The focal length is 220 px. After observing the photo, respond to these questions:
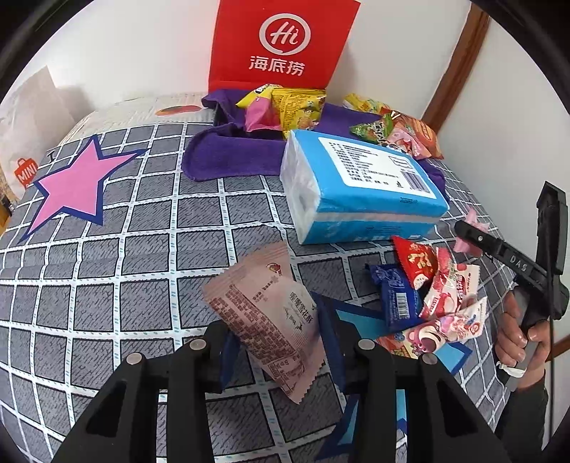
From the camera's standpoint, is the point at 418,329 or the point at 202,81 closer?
the point at 418,329

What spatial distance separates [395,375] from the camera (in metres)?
0.061

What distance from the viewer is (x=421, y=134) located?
382mm

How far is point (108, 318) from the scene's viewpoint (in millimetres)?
103

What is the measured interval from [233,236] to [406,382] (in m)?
0.144

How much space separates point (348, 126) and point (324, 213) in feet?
0.983

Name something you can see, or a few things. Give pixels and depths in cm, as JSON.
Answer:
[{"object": "dusty-pink snack packet", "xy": [265, 313], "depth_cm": 9.7}, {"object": "grid-patterned bedspread", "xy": [107, 271], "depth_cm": 12.0}, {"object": "blue tissue pack", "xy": [360, 185], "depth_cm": 14.2}]

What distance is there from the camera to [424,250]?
0.570 ft

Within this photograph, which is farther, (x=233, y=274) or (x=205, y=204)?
(x=205, y=204)

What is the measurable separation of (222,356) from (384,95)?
704 millimetres

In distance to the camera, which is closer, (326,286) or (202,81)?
(326,286)

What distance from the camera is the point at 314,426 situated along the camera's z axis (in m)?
0.091

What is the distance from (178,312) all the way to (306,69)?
41.1 centimetres

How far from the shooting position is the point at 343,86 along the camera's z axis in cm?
43.6

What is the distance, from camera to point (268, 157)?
198 mm

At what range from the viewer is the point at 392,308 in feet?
0.448

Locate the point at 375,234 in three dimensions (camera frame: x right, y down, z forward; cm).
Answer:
(8.3, -1.2, 18.2)

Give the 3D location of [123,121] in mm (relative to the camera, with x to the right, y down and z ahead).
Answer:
(-265, -213, 248)
